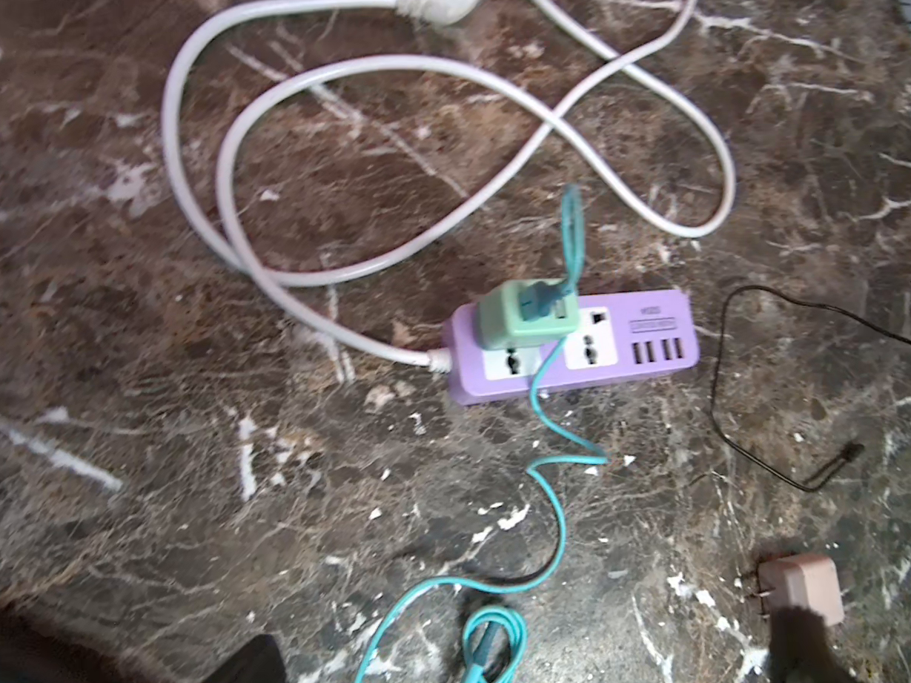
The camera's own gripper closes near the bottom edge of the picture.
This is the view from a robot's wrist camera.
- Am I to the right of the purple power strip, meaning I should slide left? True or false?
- false
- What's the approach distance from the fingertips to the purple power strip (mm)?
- 223 mm
